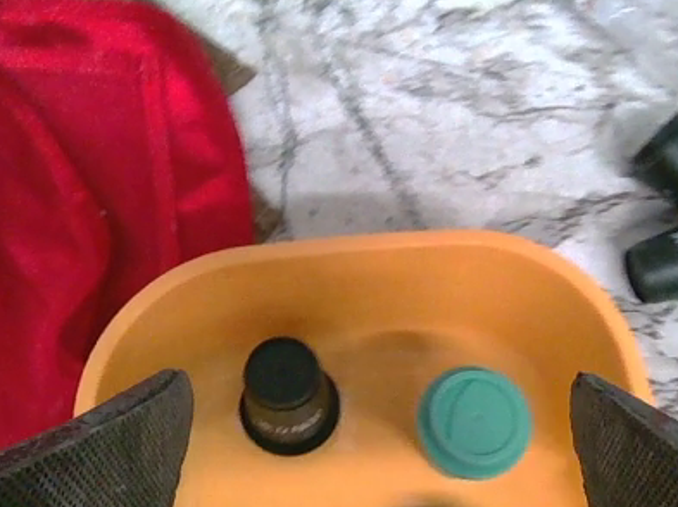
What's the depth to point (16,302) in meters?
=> 0.249 m.
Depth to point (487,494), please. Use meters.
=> 0.233 m.
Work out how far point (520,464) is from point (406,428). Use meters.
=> 0.043 m.
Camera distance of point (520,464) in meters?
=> 0.237 m.
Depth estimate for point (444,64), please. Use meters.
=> 0.331 m.
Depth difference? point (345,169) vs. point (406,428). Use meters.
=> 0.059 m.
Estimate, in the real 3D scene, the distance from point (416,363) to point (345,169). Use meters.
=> 0.096 m.
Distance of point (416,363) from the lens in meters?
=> 0.257 m.
